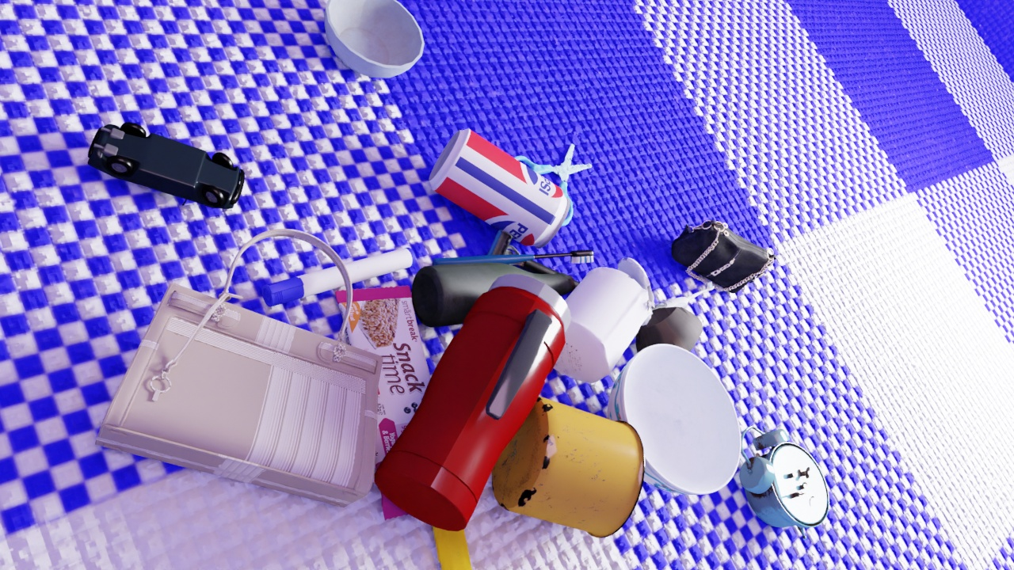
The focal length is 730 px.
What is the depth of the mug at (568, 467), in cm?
62.4
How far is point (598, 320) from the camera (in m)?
0.683
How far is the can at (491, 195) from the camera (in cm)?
73.5
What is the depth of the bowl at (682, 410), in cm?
70.5
